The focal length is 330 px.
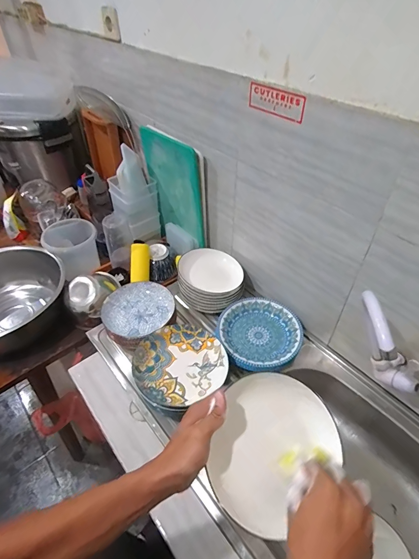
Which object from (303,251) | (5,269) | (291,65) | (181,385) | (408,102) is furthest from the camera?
(5,269)

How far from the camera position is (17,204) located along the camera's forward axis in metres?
1.293

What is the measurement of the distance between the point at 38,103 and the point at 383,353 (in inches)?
57.54

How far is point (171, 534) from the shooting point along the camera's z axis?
24.07 inches

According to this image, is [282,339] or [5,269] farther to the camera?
[5,269]

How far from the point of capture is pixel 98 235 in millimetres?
1158

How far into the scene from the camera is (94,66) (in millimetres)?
1255

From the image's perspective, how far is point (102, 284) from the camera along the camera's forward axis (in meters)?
1.013

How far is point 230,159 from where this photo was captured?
866mm

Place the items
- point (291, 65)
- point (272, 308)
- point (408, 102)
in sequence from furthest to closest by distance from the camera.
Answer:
1. point (272, 308)
2. point (291, 65)
3. point (408, 102)

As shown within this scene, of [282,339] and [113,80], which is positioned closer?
[282,339]

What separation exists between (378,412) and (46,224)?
48.80 inches

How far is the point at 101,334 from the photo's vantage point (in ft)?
3.207

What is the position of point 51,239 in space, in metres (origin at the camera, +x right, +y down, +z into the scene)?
(-0.539, -0.135, 1.112)

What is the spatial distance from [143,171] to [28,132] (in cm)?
57.0

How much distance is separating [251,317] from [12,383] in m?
0.686

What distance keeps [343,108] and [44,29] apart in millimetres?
1534

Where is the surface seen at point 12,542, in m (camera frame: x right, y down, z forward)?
(-0.214, 0.286, 0.355)

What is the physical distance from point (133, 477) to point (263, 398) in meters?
0.202

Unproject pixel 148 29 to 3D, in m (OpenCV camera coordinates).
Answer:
(-0.173, -0.711, 0.930)

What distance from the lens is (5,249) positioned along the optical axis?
1.073 m

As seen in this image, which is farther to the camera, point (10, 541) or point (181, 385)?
point (181, 385)

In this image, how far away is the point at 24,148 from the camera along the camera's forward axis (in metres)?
1.354
